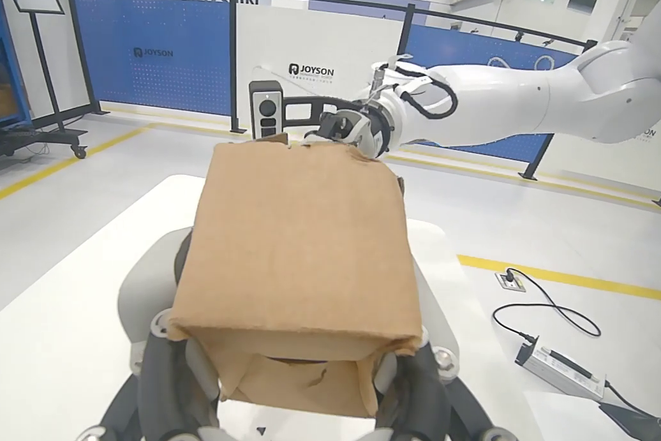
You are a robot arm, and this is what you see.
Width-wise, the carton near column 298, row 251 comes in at 7.0cm.
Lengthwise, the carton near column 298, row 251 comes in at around 10.3cm.
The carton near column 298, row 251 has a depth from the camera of 9.5cm.
